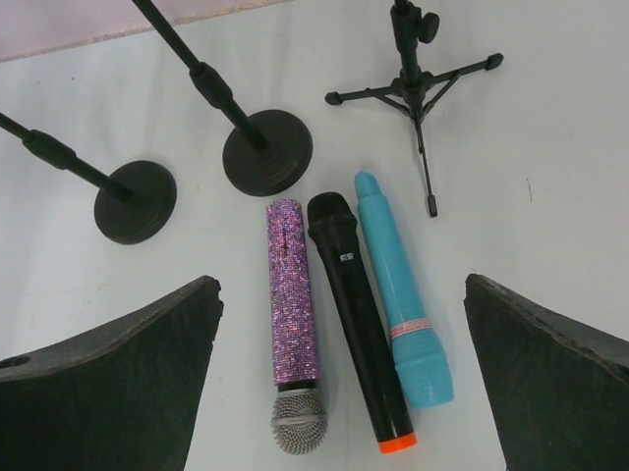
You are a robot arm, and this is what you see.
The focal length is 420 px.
Q: Need the left-right offset of the black clip stand at <416, 26> wrt the fingertips. (Unit: millimeters) Digits only. Count right as positive.
A: +57
Q: The microphone at <331, 218> sideways from the fingers: how far? (Unit: millimeters) Digits only. Use signs: + is right.
A: -10
Q: Tool tip moves 310 mm along its heading. Still short of the microphone at <331, 218> afterwards? Yes or no?
A: No
Q: After a 200 mm push forward along its pointing axis, is the end effector still shy of the black clip stand at <416, 26>? Yes or no?
A: Yes
